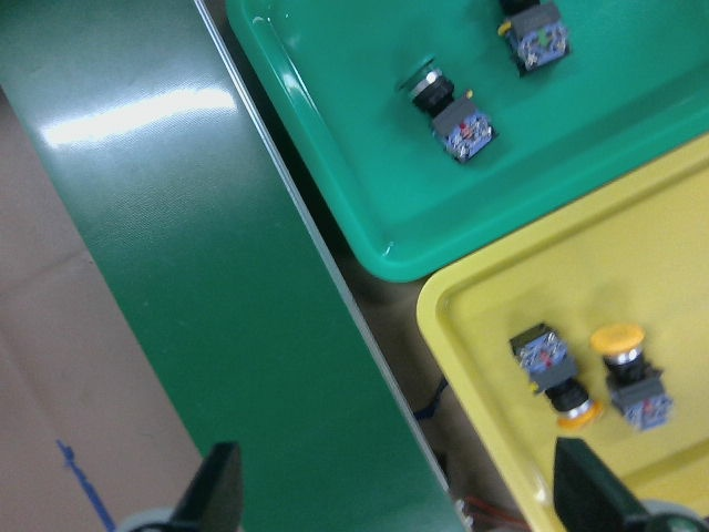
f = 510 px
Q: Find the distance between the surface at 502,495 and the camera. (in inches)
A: Close to 16.9 inches.
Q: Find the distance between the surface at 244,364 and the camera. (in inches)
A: Close to 14.1 inches.
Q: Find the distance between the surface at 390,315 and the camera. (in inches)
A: Close to 16.4 inches.
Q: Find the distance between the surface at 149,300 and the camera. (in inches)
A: Close to 14.1 inches.
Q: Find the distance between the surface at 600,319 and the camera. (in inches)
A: Close to 15.7 inches.
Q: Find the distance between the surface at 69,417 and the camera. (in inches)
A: Close to 18.1 inches.
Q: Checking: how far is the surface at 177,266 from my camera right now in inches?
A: It's 13.9 inches away.
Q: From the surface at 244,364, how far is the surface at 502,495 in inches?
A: Around 9.7 inches.
